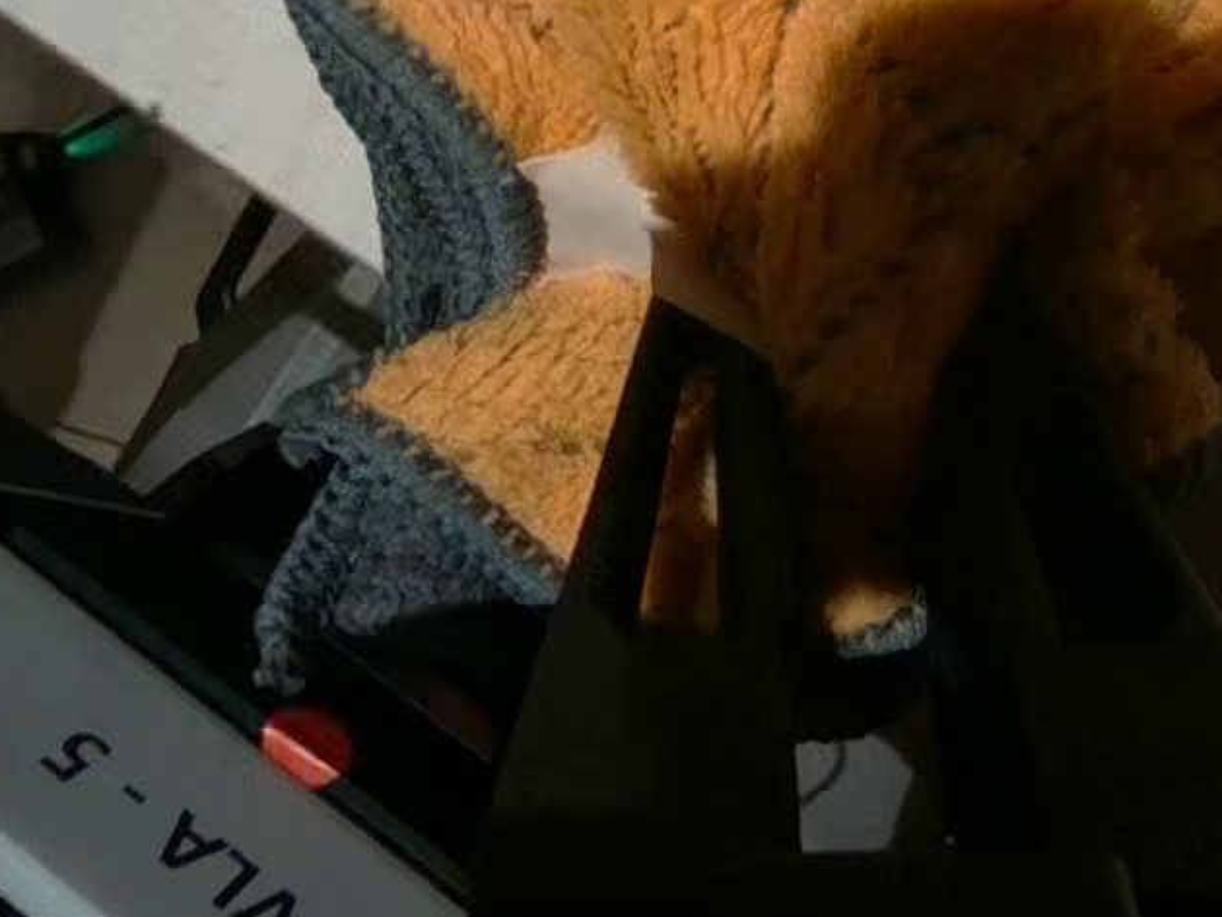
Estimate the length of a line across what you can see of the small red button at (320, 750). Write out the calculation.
True size ≈ 2.3 cm
Opposite edges: (271, 713), (351, 774)
Size in pixels = √((351 - 271)² + (774 - 713)²) = 101 px
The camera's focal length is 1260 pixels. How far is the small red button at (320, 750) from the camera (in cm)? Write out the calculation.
Depth = focal length · true size / size in pixels = 1260 · 2.3 / 101 = 28.7 cm
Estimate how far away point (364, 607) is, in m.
0.129
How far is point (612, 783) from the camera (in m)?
0.073
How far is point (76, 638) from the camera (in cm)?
27.3
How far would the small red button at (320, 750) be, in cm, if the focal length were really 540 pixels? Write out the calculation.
Depth = focal length · true size / size in pixels = 540 · 2.3 / 101 = 12.3 cm
